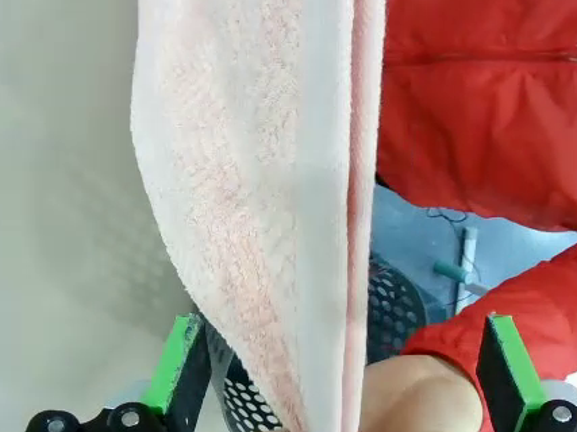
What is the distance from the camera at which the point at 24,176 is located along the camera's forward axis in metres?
0.48

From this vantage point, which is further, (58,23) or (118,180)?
(118,180)

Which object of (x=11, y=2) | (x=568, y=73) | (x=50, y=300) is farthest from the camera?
(x=50, y=300)

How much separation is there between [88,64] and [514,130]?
455mm

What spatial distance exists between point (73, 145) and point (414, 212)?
1619 mm

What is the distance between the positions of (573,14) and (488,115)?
0.14 m

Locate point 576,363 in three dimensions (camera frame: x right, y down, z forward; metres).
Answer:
(0.245, 0.130, 0.357)

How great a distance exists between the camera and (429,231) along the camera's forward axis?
199.2 cm

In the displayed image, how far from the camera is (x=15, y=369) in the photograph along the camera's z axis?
51.6 centimetres

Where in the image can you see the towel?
(258,112)

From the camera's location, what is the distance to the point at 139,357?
0.59m

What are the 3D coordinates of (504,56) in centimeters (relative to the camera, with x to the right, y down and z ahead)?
(22.0, -16.4, 44.9)

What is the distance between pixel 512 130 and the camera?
45.2cm

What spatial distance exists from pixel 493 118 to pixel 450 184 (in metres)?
0.14

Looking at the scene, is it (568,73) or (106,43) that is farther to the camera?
(106,43)

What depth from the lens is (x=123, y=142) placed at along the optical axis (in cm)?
52.6

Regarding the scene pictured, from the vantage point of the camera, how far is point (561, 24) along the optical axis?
387 millimetres

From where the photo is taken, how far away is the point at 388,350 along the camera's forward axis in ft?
1.89
